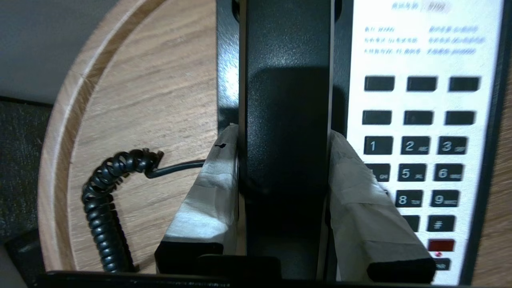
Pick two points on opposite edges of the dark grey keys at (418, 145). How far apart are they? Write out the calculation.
Physical span ≈ 1.5 cm
Edges: (401, 145), (429, 145)
Span in the image = 429 − 401 = 28 px
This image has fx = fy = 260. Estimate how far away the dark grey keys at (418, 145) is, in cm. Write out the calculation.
Distance from the camera = focal length × physical span / span in the image = 260 × 1.5 / 28 = 13.9 cm
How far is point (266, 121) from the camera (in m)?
0.11
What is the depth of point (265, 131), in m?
0.11
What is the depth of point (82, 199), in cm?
17.1
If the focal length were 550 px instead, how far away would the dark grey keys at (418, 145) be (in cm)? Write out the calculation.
Distance from the camera = focal length × physical span / span in the image = 550 × 1.5 / 28 = 29.5 cm
